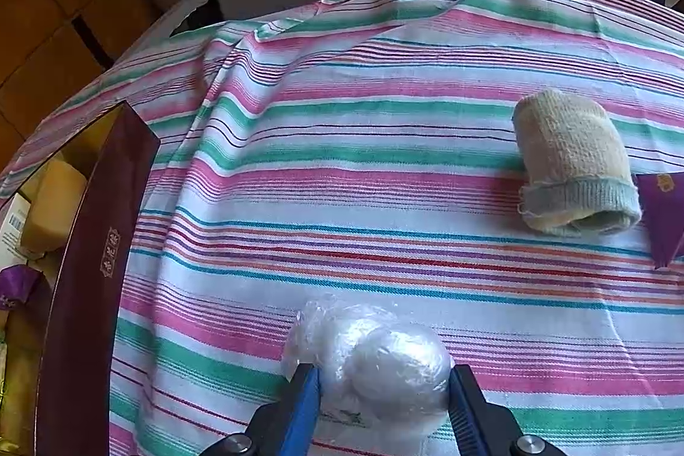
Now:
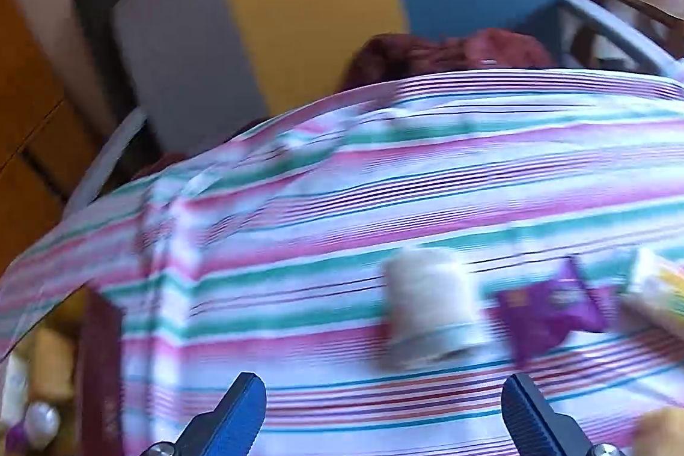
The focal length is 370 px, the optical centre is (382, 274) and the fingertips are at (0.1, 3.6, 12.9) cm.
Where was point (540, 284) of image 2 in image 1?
out of view
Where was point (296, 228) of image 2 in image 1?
[395, 69]
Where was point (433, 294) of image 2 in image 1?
[586, 139]
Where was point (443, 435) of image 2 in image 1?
[574, 325]
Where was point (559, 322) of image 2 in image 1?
out of view
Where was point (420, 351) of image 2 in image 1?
[567, 201]
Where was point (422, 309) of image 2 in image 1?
[573, 151]
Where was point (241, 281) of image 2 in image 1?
[319, 111]
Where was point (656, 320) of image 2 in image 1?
out of view
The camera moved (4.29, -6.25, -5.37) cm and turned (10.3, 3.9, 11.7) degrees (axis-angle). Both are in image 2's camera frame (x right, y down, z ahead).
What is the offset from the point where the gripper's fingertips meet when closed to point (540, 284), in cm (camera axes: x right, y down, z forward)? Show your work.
In image 1: out of view, so can't triangulate
Depth ~ 20.7 cm
Right of the camera ~ 9.5 cm
Down from the camera ~ 0.6 cm
Offset = (right, down, depth) - fingertips = (9.5, 0.6, 20.7) - (0.1, 3.6, 12.9) = (9.4, -3.0, 7.8) cm
Between the fingers? no
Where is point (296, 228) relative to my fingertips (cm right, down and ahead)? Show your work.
In image 1: (395, 69)
Lens distortion: too large to triangulate
Depth ~ 32.0 cm
Right of the camera ~ -7.7 cm
Down from the camera ~ -4.1 cm
Offset = (right, down, depth) - fingertips = (-7.7, -4.1, 32.0) - (0.1, 3.6, 12.9) = (-7.8, -7.7, 19.1) cm
Between the fingers? no
